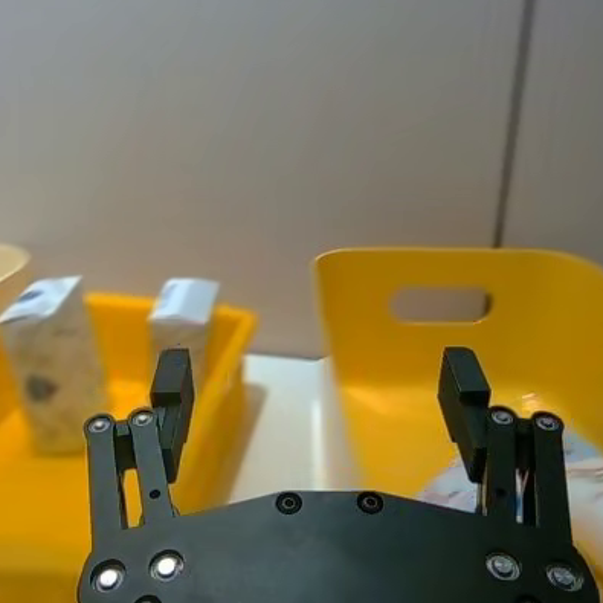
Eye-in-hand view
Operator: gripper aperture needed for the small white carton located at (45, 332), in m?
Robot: Somewhere near 0.056 meters.
